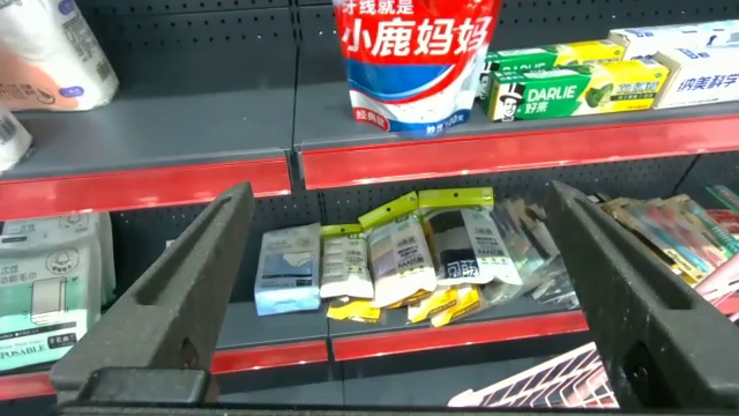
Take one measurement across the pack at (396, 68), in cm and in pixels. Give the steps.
Real size: about 12.5 cm
Endpoints: (345, 68), (482, 68)
Apparent size = 482 - 345 = 137 px
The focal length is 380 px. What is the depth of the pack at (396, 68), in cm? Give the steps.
Depth = focal length * real size / apparent size = 380 * 12.5 / 137 = 34.7 cm
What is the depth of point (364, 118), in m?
0.398
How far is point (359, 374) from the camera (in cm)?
95.2
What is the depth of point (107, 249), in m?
0.745
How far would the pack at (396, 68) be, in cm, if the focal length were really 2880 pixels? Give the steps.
Depth = focal length * real size / apparent size = 2880 * 12.5 / 137 = 262.8 cm
